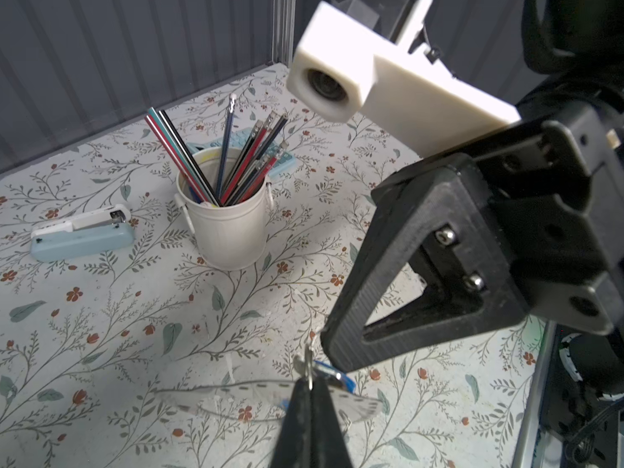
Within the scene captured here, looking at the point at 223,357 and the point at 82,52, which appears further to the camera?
the point at 82,52

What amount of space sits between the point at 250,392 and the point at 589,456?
351 millimetres

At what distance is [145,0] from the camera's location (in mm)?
462

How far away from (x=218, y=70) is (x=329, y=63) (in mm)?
653

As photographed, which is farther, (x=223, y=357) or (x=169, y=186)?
(x=169, y=186)

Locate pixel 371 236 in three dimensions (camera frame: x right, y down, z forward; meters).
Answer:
(0.027, 0.001, 0.131)

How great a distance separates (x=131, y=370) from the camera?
0.954 ft

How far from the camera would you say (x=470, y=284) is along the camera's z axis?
115 millimetres

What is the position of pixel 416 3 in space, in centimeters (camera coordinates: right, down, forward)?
(3.9, -8.1, 10.7)

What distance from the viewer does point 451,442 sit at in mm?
294

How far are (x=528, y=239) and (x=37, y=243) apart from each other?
0.457 metres

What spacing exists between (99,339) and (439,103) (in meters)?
0.372

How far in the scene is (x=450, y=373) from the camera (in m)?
0.334

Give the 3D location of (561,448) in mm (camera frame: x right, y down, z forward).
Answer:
(264, 213, 304)

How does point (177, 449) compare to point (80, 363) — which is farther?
point (80, 363)

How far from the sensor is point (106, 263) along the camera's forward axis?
0.353m

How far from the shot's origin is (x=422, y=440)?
291 mm

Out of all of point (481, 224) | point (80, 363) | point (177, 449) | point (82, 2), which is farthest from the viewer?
point (82, 2)

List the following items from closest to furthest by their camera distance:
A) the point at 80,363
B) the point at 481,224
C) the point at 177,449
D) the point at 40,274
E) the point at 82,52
the point at 481,224 → the point at 177,449 → the point at 80,363 → the point at 40,274 → the point at 82,52

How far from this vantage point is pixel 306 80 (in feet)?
0.386

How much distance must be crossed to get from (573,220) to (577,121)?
0.089 ft

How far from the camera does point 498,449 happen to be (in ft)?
0.969

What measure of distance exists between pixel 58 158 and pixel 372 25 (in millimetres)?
542
